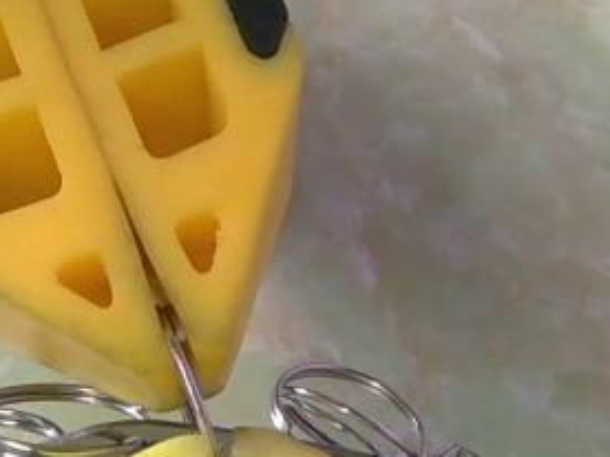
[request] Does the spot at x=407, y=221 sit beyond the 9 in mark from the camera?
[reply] yes
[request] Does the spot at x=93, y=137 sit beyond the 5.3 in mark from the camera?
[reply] no
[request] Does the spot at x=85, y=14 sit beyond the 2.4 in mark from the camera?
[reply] yes
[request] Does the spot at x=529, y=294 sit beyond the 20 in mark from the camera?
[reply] no
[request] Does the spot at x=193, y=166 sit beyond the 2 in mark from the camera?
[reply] yes
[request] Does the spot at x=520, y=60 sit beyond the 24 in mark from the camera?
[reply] no
